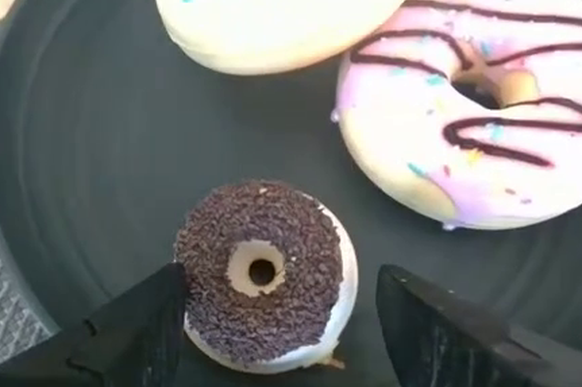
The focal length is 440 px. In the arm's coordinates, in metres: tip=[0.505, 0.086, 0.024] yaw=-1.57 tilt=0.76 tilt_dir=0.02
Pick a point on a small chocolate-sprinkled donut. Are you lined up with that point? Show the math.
Small chocolate-sprinkled donut: at (266, 291)
Spot straight below the gripper: (283, 299)
Offset right in the picture ~ -0.004 m
Offset up in the picture ~ 0.000 m
Picture right, in the arm's axes = (cos(yaw), sin(yaw)) = (cos(-1.57), sin(-1.57)) = (0.001, -1.000)
Picture up, in the arm's axes = (-sin(yaw), cos(yaw)) = (1.000, 0.001)
Move = offset right * picture right + offset up * picture up = -0.004 * (0.001, -1.000) + 0.000 * (1.000, 0.001) = (0.000, 0.004) m
Target = tip + move = (0.505, 0.086) + (0.000, 0.004) = (0.505, 0.090) m
Distance to move = sqrt(0.000**2 + 0.004**2) = 0.004 m
Lined up (within 0.02 m)? 0.004 < 0.02, so yes
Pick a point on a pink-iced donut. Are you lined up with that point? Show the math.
Pink-iced donut: at (492, 96)
Spot straight below the gripper: (283, 299)
Offset right in the picture ~ 0.069 m
Offset up in the picture ~ 0.066 m
Picture right, in the arm's axes = (cos(yaw), sin(yaw)) = (cos(-1.57), sin(-1.57)) = (0.001, -1.000)
Picture up, in the arm's axes = (-sin(yaw), cos(yaw)) = (1.000, 0.001)
Move = offset right * picture right + offset up * picture up = 0.069 * (0.001, -1.000) + 0.066 * (1.000, 0.001) = (0.066, -0.069) m
Target = tip + move = (0.505, 0.086) + (0.066, -0.069) = (0.571, 0.017) m
Distance to move = sqrt(0.066**2 + (-0.069)**2) = 0.095 m
Lined up (within 0.02 m)? 0.095 >= 0.02, so no
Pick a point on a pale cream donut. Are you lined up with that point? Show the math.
Pale cream donut: at (277, 14)
Spot straight below the gripper: (283, 299)
Offset right in the picture ~ -0.001 m
Offset up in the picture ~ 0.069 m
Picture right, in the arm's axes = (cos(yaw), sin(yaw)) = (cos(-1.57), sin(-1.57)) = (0.001, -1.000)
Picture up, in the arm's axes = (-sin(yaw), cos(yaw)) = (1.000, 0.001)
Move = offset right * picture right + offset up * picture up = -0.001 * (0.001, -1.000) + 0.069 * (1.000, 0.001) = (0.069, 0.001) m
Target = tip + move = (0.505, 0.086) + (0.069, 0.001) = (0.574, 0.087) m
Distance to move = sqrt(0.069**2 + 0.001**2) = 0.069 m
Lined up (within 0.02 m)? 0.069 >= 0.02, so no
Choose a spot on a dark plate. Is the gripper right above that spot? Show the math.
Dark plate: at (66, 184)
Spot straight below the gripper: (283, 299)
Offset right in the picture ~ -0.065 m
Offset up in the picture ~ 0.039 m
Picture right, in the arm's axes = (cos(yaw), sin(yaw)) = (cos(-1.57), sin(-1.57)) = (0.001, -1.000)
Picture up, in the arm's axes = (-sin(yaw), cos(yaw)) = (1.000, 0.001)
Move = offset right * picture right + offset up * picture up = -0.065 * (0.001, -1.000) + 0.039 * (1.000, 0.001) = (0.039, 0.065) m
Target = tip + move = (0.505, 0.086) + (0.039, 0.065) = (0.544, 0.151) m
Distance to move = sqrt(0.039**2 + 0.065**2) = 0.076 m
Lined up (within 0.02 m)? 0.076 >= 0.02, so no
